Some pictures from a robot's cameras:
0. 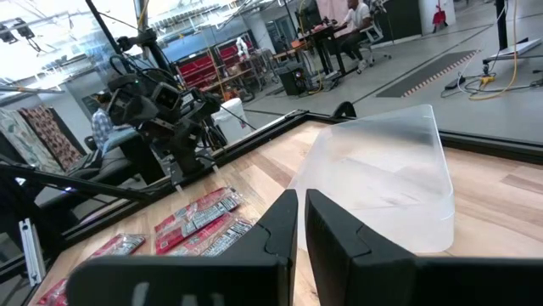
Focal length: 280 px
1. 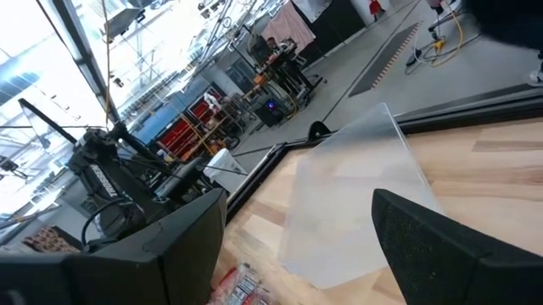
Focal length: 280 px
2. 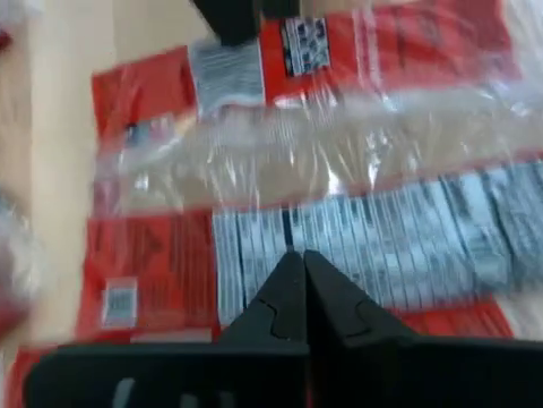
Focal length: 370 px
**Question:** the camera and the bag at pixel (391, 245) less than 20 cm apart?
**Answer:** Yes

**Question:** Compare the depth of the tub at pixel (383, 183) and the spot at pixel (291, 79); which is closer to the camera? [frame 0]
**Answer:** tub at pixel (383, 183)

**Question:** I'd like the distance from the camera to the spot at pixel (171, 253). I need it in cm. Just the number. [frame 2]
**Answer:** 13.1

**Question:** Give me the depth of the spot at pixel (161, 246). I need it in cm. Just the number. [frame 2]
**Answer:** 13.2

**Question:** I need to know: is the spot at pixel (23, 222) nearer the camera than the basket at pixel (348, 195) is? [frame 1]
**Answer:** No

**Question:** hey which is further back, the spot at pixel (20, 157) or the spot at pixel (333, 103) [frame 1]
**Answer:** spot at pixel (20, 157)

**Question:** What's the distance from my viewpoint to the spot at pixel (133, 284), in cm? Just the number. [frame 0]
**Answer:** 3.4

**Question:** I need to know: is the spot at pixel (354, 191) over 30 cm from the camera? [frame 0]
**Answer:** Yes

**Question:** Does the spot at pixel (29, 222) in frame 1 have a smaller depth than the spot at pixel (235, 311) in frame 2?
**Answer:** No

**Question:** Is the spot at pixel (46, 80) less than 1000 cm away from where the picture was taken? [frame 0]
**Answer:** Yes

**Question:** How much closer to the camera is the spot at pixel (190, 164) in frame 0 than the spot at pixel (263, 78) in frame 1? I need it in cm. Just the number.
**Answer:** 343.7

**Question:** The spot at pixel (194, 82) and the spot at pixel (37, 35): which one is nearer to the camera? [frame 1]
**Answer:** spot at pixel (37, 35)

